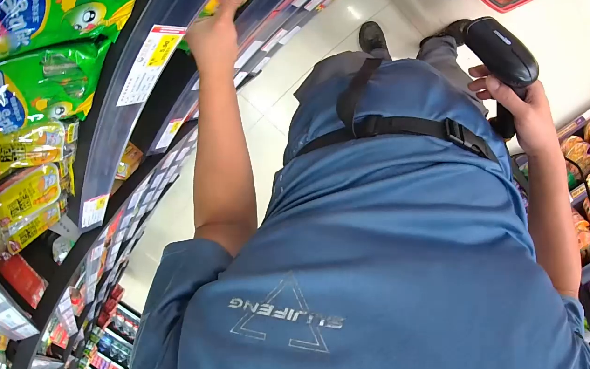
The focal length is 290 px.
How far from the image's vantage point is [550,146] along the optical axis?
0.762ft

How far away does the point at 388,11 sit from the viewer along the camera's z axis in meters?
0.887

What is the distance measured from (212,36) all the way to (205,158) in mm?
154

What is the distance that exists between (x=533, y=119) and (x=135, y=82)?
42.2cm

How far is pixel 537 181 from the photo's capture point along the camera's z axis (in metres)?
0.265

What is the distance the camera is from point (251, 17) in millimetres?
409

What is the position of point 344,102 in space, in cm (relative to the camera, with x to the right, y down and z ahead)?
(5.0, -8.7, 29.1)

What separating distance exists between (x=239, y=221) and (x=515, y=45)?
38.5 cm

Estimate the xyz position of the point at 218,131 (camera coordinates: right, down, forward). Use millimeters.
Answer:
(-98, -66, 350)

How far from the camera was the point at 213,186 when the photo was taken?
35.5 cm

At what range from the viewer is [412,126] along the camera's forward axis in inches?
10.14

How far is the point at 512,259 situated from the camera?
0.593 ft

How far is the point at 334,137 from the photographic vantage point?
30.7 centimetres

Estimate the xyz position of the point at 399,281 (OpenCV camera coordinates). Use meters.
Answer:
(0.068, 0.064, 0.171)

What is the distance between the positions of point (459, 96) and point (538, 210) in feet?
0.603

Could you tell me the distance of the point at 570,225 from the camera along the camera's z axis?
0.780 feet

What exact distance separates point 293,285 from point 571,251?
0.365 metres
